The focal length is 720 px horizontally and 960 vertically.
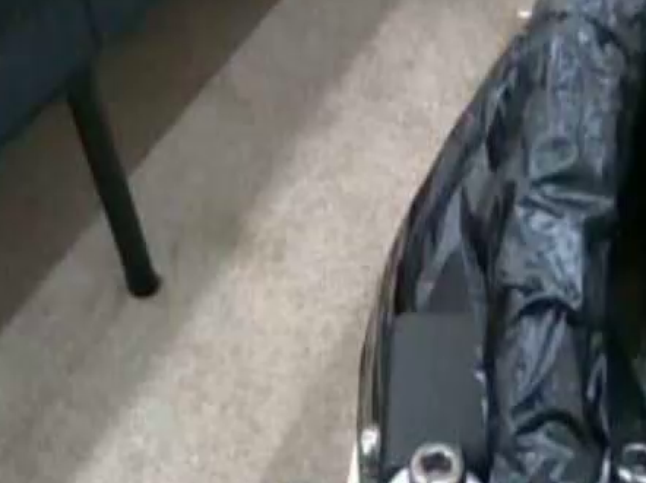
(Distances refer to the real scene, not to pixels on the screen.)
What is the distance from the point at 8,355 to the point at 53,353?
0.039m

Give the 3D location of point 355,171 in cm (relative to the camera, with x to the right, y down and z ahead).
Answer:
(3.7, -5.4, 75.4)

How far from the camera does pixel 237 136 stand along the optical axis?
0.812 m

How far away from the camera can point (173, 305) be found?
2.197 feet

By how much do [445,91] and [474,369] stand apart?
2.452ft

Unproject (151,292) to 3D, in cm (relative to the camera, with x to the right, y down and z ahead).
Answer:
(-15.4, 3.6, 68.4)

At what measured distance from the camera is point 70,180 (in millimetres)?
796

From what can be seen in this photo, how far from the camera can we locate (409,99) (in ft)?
2.686

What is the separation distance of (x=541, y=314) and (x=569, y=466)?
0.017 m

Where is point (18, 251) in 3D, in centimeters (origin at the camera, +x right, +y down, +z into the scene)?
(-29.0, 0.9, 73.8)

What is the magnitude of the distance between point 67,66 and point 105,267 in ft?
0.665

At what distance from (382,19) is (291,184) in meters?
0.268

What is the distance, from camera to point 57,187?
31.18 inches

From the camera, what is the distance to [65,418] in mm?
607

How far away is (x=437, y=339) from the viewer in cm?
10.5

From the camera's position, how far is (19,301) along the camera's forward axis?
0.695 m

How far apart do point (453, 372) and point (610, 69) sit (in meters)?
0.044

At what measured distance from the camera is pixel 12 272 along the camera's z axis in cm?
72.1
